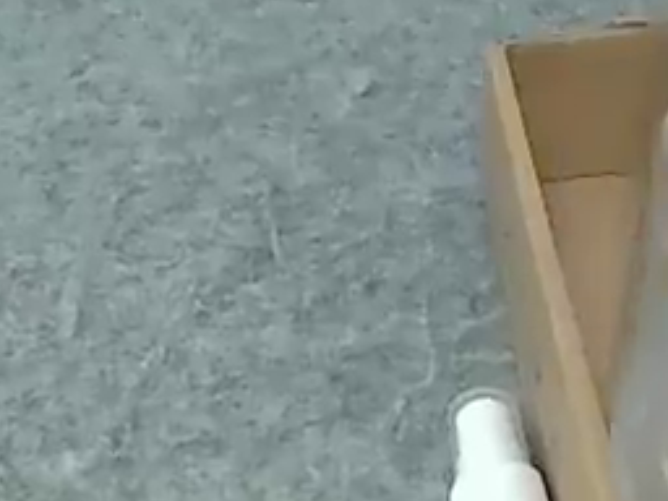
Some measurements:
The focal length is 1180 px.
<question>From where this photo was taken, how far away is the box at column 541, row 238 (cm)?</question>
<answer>Depth: 26.8 centimetres.</answer>
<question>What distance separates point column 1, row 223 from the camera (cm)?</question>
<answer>Maybe 36.8 centimetres.</answer>
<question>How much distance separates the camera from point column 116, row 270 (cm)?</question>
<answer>Maybe 34.9 centimetres.</answer>
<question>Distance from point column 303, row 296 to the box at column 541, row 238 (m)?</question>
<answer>The distance is about 0.089 metres.</answer>
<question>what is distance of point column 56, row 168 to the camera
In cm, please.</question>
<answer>It's 38.4 centimetres away.</answer>
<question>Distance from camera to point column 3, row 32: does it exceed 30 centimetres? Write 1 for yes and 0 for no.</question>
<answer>1</answer>
